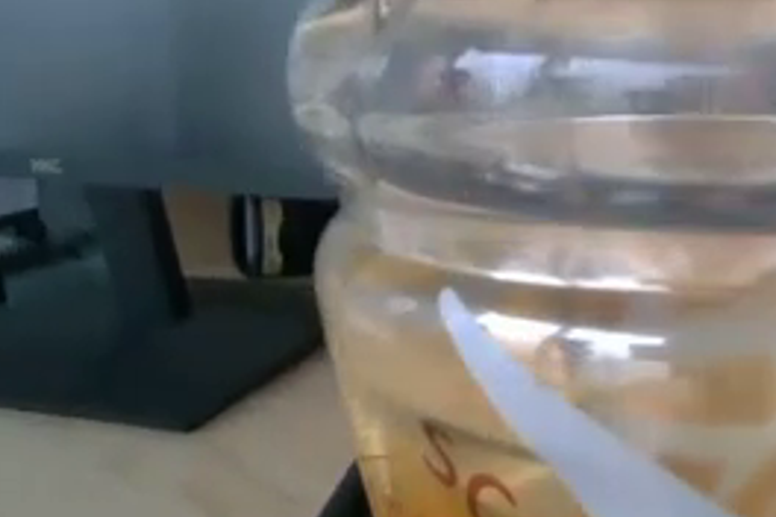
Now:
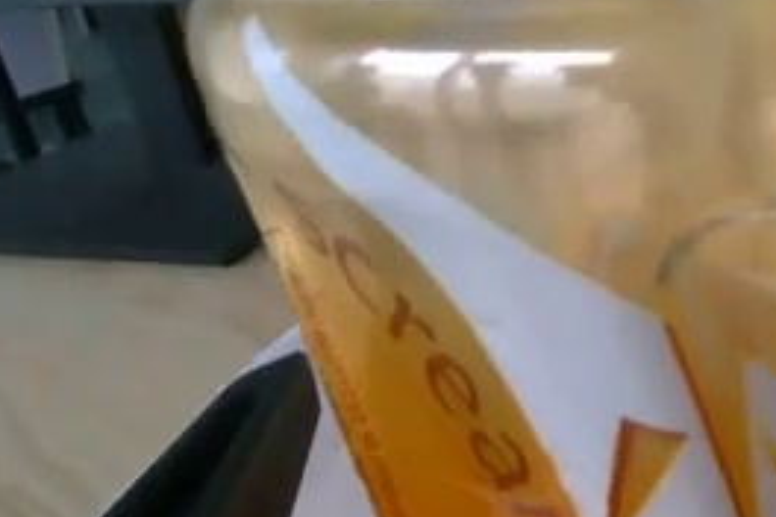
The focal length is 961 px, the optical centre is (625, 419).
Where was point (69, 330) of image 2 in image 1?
[29, 490]
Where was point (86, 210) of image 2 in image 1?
[52, 364]
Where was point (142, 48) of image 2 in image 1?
[124, 213]
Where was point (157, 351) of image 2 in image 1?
out of view
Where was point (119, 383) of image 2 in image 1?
out of view
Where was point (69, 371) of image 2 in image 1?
out of view
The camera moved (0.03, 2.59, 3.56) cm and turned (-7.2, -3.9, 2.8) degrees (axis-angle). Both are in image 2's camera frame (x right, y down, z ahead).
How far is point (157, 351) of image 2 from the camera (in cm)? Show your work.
Match in image 1: out of view, so can't triangulate
Depth ≈ 35.6 cm
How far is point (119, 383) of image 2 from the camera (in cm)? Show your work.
Match in image 1: out of view, so can't triangulate
Depth ≈ 33.6 cm
